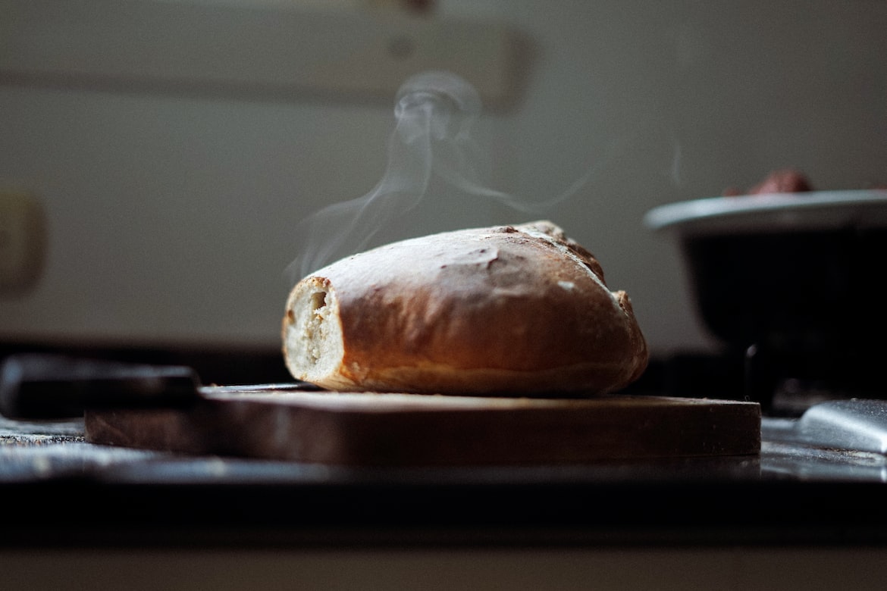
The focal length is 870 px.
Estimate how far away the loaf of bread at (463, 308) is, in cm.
63.8
